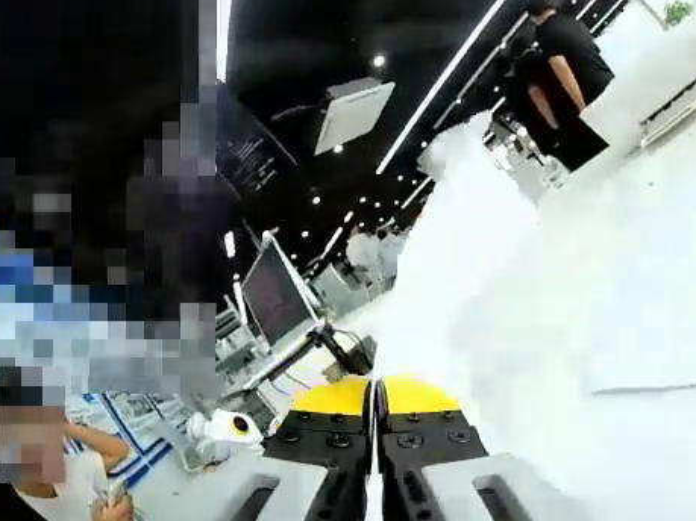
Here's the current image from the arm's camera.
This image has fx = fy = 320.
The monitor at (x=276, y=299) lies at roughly 83.4 cm from the camera.
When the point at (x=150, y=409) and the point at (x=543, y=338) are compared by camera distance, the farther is the point at (x=150, y=409).
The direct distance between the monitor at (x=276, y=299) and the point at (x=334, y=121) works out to 274.7 cm.
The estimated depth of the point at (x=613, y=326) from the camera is 18.3 cm.
